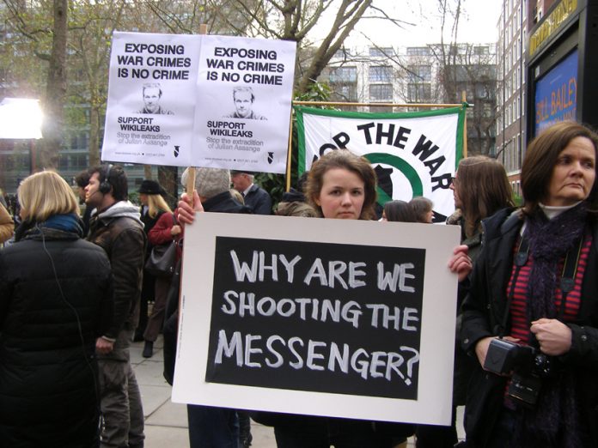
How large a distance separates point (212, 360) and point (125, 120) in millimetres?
1409

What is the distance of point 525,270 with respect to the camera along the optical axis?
77.3 inches

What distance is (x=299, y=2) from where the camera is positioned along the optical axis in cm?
1229

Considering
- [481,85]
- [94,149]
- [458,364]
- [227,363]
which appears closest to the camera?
[227,363]

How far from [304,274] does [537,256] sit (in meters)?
0.82

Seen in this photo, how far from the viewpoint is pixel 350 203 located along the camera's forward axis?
230 centimetres

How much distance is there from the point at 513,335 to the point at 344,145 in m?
3.90

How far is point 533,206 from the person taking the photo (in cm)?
207

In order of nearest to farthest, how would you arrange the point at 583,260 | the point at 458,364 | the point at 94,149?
1. the point at 583,260
2. the point at 458,364
3. the point at 94,149

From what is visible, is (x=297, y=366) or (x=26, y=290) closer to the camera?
(x=297, y=366)

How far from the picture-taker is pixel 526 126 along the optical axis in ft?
12.3

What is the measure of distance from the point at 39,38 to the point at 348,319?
18.7 meters

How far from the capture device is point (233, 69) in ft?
9.45

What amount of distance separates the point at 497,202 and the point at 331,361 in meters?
1.42

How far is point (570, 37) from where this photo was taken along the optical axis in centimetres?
283

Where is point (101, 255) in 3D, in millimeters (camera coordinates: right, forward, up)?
(-1060, 3156, -169)

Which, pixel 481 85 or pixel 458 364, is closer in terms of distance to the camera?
pixel 458 364

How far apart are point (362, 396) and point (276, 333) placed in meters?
0.39

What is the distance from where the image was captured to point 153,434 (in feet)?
14.6

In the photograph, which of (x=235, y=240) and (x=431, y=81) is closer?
(x=235, y=240)

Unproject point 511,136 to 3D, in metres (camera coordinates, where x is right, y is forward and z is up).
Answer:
(21.12, 58.31, 8.75)

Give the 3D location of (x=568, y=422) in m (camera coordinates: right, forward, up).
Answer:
(0.82, 1.79, -0.61)

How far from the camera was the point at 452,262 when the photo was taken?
6.93 ft
